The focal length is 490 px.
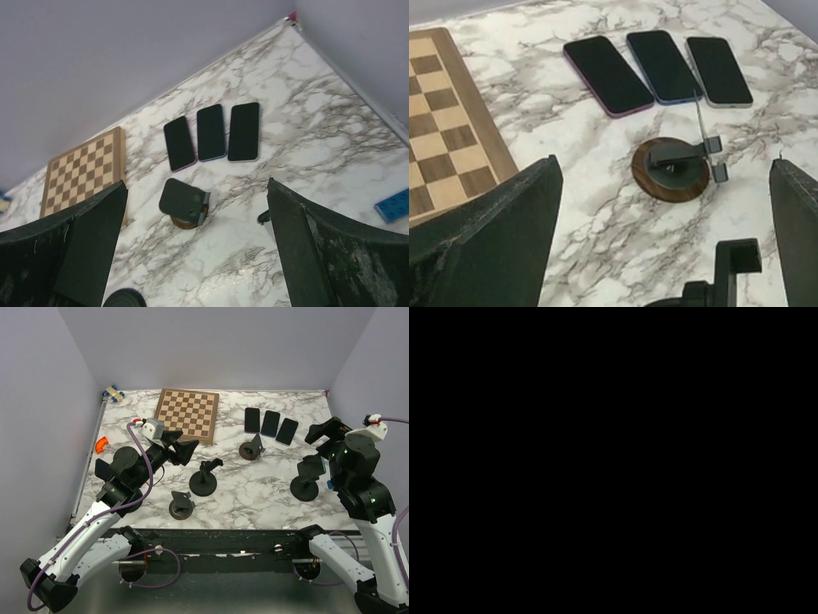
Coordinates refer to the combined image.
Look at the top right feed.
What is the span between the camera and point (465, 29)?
0.695 metres

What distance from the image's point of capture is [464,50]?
2.188 ft

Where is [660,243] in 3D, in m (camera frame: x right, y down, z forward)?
(0.050, 0.094, 0.521)

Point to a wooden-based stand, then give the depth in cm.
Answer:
(671, 168), 57.2 cm

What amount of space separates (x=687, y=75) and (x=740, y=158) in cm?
15.4

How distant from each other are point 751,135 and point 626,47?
0.748 ft

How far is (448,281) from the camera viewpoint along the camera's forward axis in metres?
0.086

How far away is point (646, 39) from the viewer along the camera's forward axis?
73.1cm

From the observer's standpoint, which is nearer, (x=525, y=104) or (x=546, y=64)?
(x=525, y=104)

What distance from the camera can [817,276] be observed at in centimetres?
9.6

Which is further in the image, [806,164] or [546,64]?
[546,64]

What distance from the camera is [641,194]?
0.558 m

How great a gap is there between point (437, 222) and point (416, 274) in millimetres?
27

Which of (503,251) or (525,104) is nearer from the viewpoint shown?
(503,251)

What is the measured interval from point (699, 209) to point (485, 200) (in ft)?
1.513

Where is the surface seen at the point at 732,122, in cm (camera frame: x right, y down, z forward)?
(16.2, -4.1, 65.2)

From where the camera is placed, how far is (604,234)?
0.521 metres

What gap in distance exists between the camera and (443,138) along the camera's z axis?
0.540m
